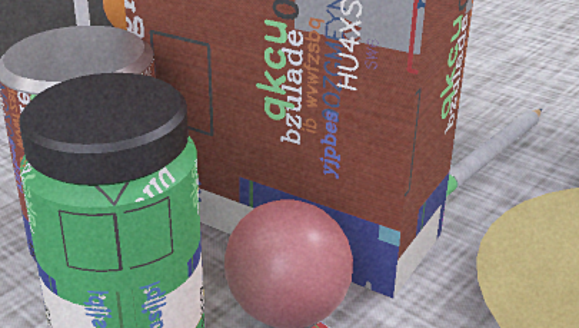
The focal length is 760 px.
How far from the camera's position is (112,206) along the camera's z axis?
9.18 inches

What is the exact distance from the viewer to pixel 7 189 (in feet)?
1.450

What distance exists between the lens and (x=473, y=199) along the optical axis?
1.464 ft

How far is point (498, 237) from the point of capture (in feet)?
1.255

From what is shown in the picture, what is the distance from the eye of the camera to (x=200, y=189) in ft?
1.334

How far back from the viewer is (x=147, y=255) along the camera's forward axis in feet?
0.813

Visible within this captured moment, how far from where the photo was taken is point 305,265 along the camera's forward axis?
32.0 centimetres

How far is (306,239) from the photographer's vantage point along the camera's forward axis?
0.323m
